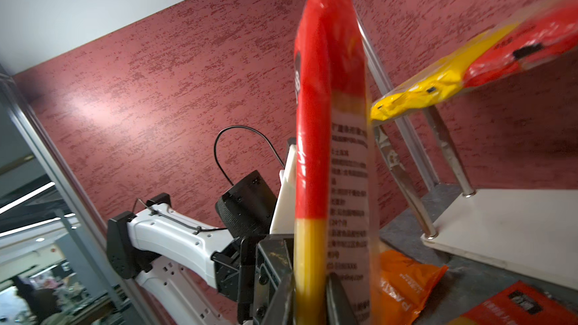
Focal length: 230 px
Q: Wrist camera view: which way, up or down, to aim the gripper at the red spaghetti bag at (312,103)? Answer in a sentence.
A: To be aimed dead at the red spaghetti bag at (312,103), I should move in my camera view up.
Q: 4 cm forward along the gripper axis — would that still leave it short of the red spaghetti bag at (312,103)? (yes/no)
A: No
